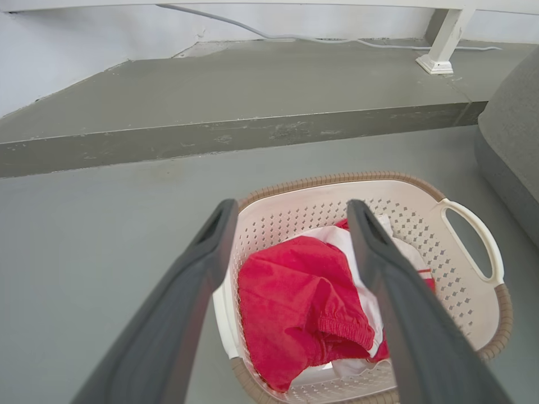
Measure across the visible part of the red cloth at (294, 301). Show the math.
True span ≈ 14.2 cm
Edges: (274, 246), (319, 365)
Apparent span = sqrt((319 - 274)^2 + (365 - 246)^2) = 127 px
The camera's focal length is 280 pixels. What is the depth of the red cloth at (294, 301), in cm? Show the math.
Depth = focal length * true span / apparent span = 280 * 14.2 / 127 = 31.3 cm
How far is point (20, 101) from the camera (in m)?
0.456
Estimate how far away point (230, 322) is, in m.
0.228
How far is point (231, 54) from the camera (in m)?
0.635
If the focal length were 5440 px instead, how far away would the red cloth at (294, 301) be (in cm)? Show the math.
Depth = focal length * true span / apparent span = 5440 * 14.2 / 127 = 608.3 cm
